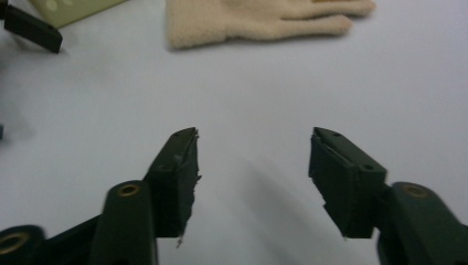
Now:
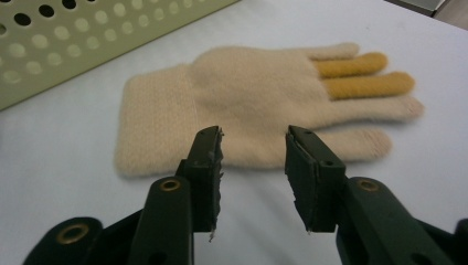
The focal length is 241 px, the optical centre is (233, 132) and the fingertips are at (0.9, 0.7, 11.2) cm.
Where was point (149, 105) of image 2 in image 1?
[188, 3]
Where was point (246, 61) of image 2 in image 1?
out of view
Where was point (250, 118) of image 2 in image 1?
[257, 9]
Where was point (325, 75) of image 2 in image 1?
out of view
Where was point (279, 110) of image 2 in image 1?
[277, 4]
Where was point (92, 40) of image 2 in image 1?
out of view
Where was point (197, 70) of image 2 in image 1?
out of view
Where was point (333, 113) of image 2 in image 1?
[314, 8]
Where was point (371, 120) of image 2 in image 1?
[339, 13]
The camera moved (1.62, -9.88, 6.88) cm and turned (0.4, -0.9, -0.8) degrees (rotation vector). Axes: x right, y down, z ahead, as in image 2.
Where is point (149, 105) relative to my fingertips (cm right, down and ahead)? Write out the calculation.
In image 1: (188, 3)
Lens distortion: small
With the camera's turn undone = (188, 3) rotated by (-0.4, 0.9, 0.8) degrees = (194, 5)
Disparity in y = 5 - 105 = -100 px
Pixels from centre = 5 - 132 = -127 px
Depth = (focal length × move down - pixels from centre × move ahead) / disparity = (241 × (-9.88) - (-127) × 6.88) / (-100) = (-2381.08 - (-873.76)) / (-100) = -1507.32 / (-100) = 15.1 cm
Right of the camera = (x - centre x) × depth / focal length = (149 - 233) × 15.1 / 241 = -5.3 cm
Down from the camera = (y - centre y) × depth / focal length = (105 - 132) × 15.1 / 241 = -1.7 cm
From the fingertips = (right, down, depth) - fingertips = (-5.3, -1.7, 15.1) - (0.9, 0.7, 11.2) = (-6.2, -2.4, 3.9) cm
Would the fingertips close on that exact spot? no
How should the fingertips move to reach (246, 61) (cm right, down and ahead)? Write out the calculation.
In image 1: out of view, so can't triangulate
Depth by eye ≈ 15.3 cm
Right of the camera = (x - centre x) × depth / focal length = (246 - 233) × 15.3 / 241 = 0.8 cm
Down from the camera = (y - centre y) × depth / focal length = (61 - 132) × 15.3 / 241 = -4.5 cm
From the fingertips = (right, down, depth) - fingertips = (0.8, -4.5, 15.3) - (0.9, 0.7, 11.2) = (-0.1, -5.2, 4.1) cm
Would the fingertips close on that exact spot? no
